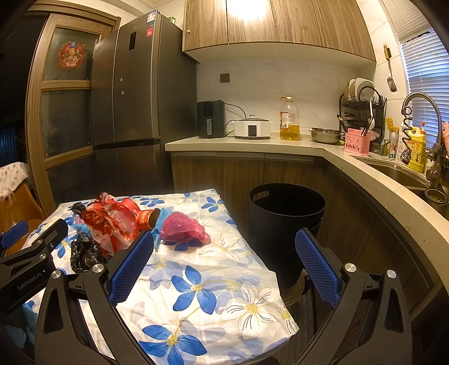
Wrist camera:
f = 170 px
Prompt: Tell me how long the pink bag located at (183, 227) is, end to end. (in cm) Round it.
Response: 9

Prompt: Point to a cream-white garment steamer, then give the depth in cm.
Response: no cream-white garment steamer in view

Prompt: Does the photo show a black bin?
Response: yep

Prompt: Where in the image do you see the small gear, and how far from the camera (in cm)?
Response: not found

